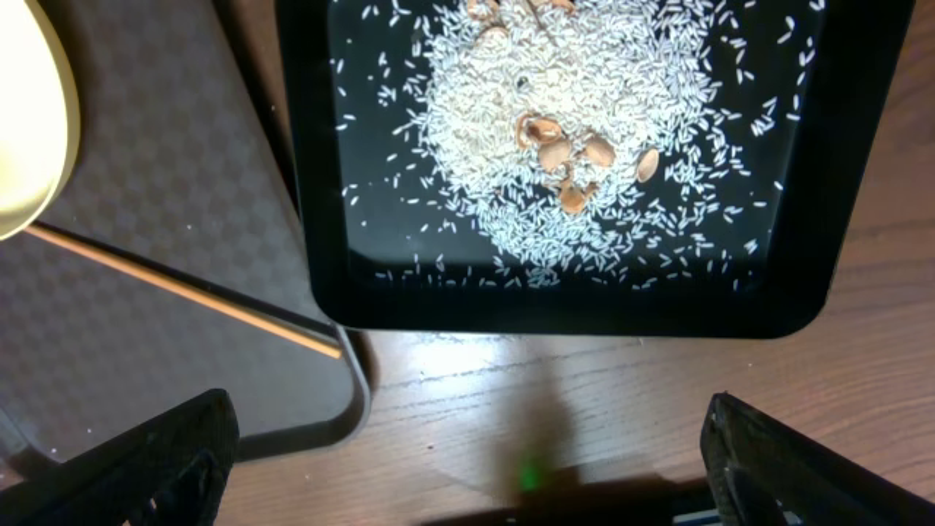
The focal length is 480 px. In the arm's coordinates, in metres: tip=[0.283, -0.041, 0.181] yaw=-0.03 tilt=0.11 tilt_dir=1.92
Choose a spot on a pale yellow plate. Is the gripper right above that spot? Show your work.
Pale yellow plate: pixel (40, 119)
Spot straight below the gripper: (479, 216)
Gap right in the picture: about -0.253 m
Gap up in the picture: about 0.055 m
Picture right, in the arm's axes = (cos(yaw), sin(yaw)) = (cos(-0.03), sin(-0.03)) = (1.000, -0.030)
Picture up, in the arm's axes = (-sin(yaw), cos(yaw)) = (0.030, 1.000)
Move = gap right * picture right + gap up * picture up = -0.253 * (1.000, -0.030) + 0.055 * (0.030, 1.000) = (-0.251, 0.063) m
Goal = tip + move = (0.283, -0.041) + (-0.251, 0.063) = (0.032, 0.022) m
Distance to move = sqrt((-0.251)^2 + 0.063^2) = 0.259 m
Lined up (within 0.02 m)? 0.259 >= 0.02, so no
